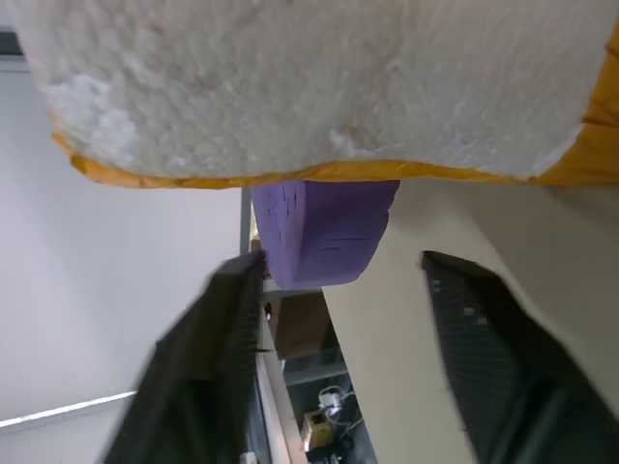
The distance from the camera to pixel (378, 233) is 4 inches.
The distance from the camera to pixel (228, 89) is 2 inches.
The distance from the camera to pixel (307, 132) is 2 inches.
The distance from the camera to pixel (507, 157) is 3 inches.
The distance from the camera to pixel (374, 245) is 5 inches.
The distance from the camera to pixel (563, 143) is 3 inches.
